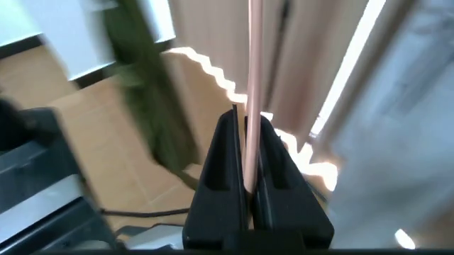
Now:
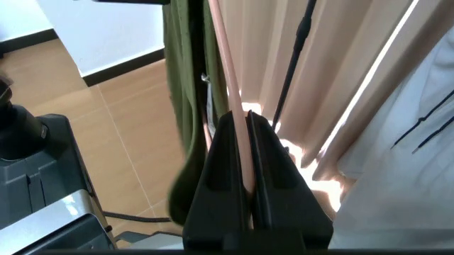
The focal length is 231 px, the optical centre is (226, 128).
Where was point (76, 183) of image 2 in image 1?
[67, 169]
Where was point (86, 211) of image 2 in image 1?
[78, 194]
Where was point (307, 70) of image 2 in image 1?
[294, 54]
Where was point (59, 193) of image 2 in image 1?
[51, 179]
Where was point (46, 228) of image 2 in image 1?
[39, 213]
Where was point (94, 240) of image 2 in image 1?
[88, 223]
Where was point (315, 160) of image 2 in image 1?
[308, 145]
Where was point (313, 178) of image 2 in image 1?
[309, 163]
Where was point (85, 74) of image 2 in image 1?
[75, 76]
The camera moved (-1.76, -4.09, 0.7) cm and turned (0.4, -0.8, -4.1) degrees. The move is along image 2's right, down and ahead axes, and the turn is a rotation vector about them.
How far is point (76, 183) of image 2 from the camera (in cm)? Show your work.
Match in image 1: (67, 169)
Lens distortion: small
Corrected for the turn = (67, 169) rotated by (-0.4, 0.8, 4.1) degrees = (69, 159)
Parallax in y = 159 - 183 = -24 px
Pixels from centre = 159 - 128 = 31 px
Depth = (focal length * move down - pixels from centre * move ahead) / parallax = (231 * (-4.09) - 31 * 0.7) / (-24) = (-944.79 - 21.7) / (-24) = -966.49 / (-24) = 40.3 cm
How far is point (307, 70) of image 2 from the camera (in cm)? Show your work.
Match in image 1: (294, 54)
Lens distortion: small
Corrected for the turn = (294, 54) rotated by (-0.4, 0.8, 4.1) degrees = (302, 61)
Parallax in y = 61 - 70 = -9 px, too small to triangulate
Estimated depth ~ 90.0 cm
